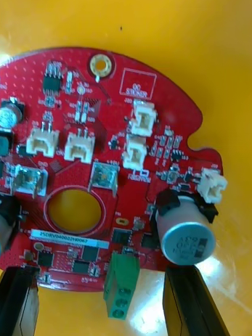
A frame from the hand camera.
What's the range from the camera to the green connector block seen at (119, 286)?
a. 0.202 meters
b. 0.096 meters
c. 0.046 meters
b

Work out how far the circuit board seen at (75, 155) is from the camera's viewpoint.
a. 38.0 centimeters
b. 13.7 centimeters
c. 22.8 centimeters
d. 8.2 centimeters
d

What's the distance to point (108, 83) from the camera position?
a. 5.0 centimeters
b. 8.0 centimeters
b

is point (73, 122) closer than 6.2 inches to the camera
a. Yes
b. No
a

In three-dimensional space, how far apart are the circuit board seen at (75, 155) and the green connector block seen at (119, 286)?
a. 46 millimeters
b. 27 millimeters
a

